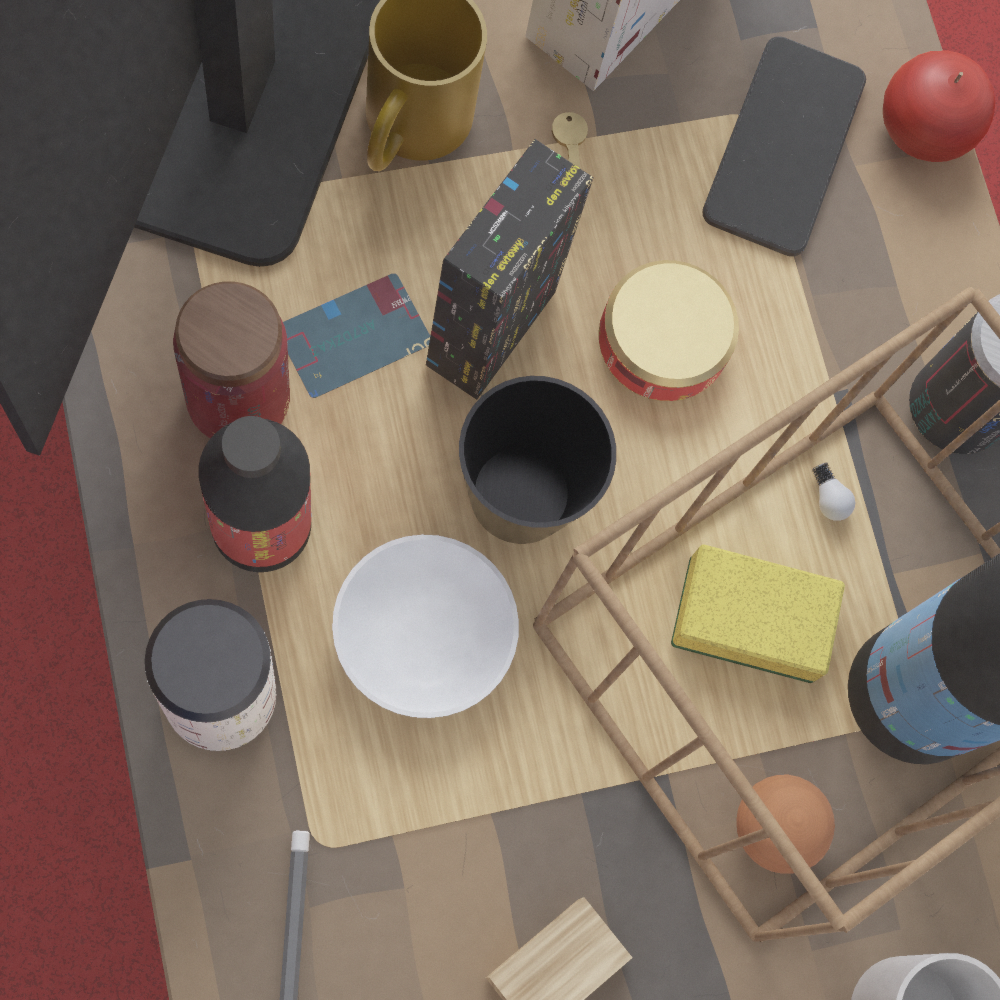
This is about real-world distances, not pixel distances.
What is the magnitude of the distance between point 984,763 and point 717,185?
15.97 inches

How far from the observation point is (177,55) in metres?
1.002

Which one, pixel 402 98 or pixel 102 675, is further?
pixel 102 675

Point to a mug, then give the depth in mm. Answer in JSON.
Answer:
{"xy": [423, 55], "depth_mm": 1152}

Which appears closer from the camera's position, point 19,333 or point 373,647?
point 19,333

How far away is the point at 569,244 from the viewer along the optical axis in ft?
3.447

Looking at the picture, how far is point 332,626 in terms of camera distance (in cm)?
106.0

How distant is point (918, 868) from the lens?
0.870 m

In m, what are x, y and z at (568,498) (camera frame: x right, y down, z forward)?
(0.042, -0.001, 1.089)

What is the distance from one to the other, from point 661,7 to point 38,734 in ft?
3.589

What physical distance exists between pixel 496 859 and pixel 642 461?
0.863 ft

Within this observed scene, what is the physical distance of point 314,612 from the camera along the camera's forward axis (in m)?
1.061

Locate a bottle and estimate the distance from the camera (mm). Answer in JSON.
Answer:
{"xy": [257, 493], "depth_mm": 938}

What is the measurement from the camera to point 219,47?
3.395ft

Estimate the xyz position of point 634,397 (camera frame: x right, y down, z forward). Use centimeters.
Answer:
(8.5, -6.5, 111.8)

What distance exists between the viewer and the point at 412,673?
1.053 metres

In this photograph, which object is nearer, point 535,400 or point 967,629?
point 967,629

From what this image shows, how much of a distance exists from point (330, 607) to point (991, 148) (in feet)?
4.651

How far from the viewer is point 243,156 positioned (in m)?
1.126
